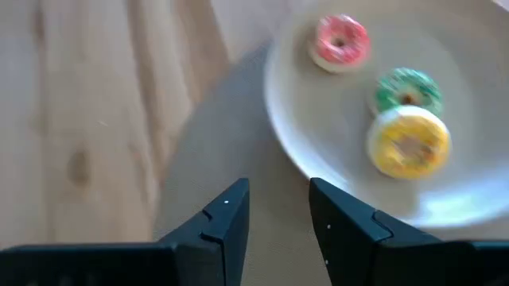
<question>how much sideways and how much vertical for the gripper to target the green donut at pixel (407, 87)
(Unit: centimeters) Roughly is fine.</question>
<answer>10 centimeters right; 3 centimeters up.</answer>
<question>is it lined up with the yellow-iced donut at pixel (409, 137) within 5 centimeters or not</question>
<answer>Nope.</answer>
<question>How much more forward travel do the fingers need to be level with the yellow-iced donut at pixel (409, 137) in centimeters? Roughly is fine.</question>
<answer>6 centimeters.</answer>
